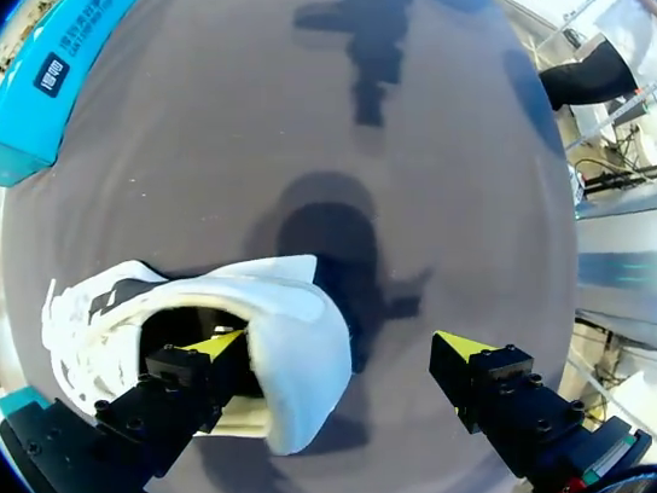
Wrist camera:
### From the camera's point of view, is the spot at pixel (443, 233) or the spot at pixel (269, 331) farther away?
A: the spot at pixel (443, 233) B: the spot at pixel (269, 331)
A

### Checking: how far is the spot at pixel (269, 331) from the spot at pixel (407, 363)?
A: 0.273 metres B: 0.141 metres
B

### Estimate the distance between the camera and the spot at pixel (190, 220).
A: 0.178 metres B: 0.038 metres C: 0.082 metres D: 0.018 metres
A

### 0.3 metres: is the spot at pixel (407, 363) farther than that from the camera?
A: Yes B: No
B

### Checking: how far is the spot at pixel (370, 425) from my camera right now?
A: 0.357 metres B: 0.177 metres
B

### Next, the distance between the spot at pixel (190, 220) and the spot at pixel (370, 425).
A: 0.223 metres B: 2.233 metres C: 0.481 metres D: 1.036 metres
A

### From the camera, how far is the spot at pixel (160, 100)?
A: 0.179 metres B: 0.115 metres C: 0.073 metres
A

